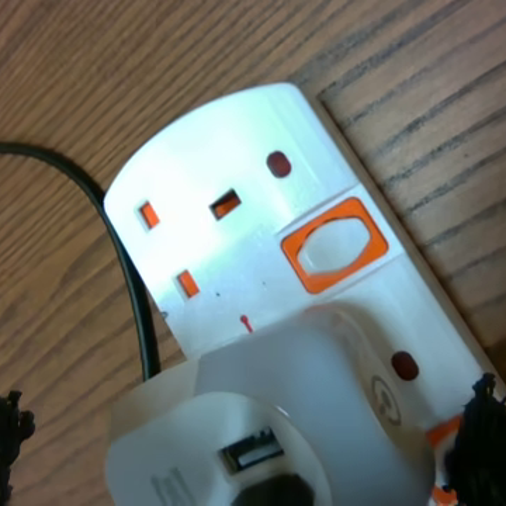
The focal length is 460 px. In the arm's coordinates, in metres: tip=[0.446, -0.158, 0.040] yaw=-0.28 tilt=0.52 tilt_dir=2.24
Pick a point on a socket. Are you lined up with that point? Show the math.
Socket: at (246, 283)
Spot straight below the gripper: (240, 418)
Offset right in the image: about -0.009 m
Offset up in the image: about 0.023 m
Image right, in the arm's axes = (cos(yaw), sin(yaw)) = (cos(-0.28), sin(-0.28)) = (0.961, -0.276)
Image up, in the arm's axes = (-sin(yaw), cos(yaw)) = (0.276, 0.961)
Move = offset right * image right + offset up * image up = -0.009 * (0.961, -0.276) + 0.023 * (0.276, 0.961) = (-0.002, 0.025) m
New position = tip + move = (0.446, -0.158) + (-0.002, 0.025) = (0.444, -0.133) m
Length of the move = sqrt((-0.002)^2 + 0.025^2) = 0.025 m
Lined up (within 0.02 m)? 0.025 >= 0.02, so no
